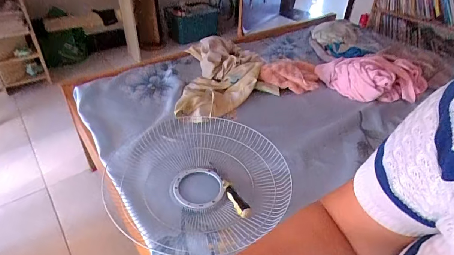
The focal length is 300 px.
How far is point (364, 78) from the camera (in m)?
1.091
